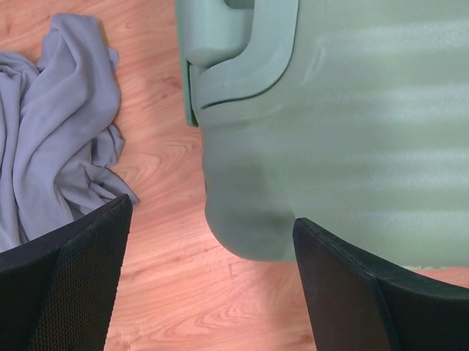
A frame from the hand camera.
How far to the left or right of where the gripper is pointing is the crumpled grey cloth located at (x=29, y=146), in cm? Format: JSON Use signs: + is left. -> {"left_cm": 20.5}
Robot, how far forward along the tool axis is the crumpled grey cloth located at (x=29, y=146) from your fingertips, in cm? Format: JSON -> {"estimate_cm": 16.5}
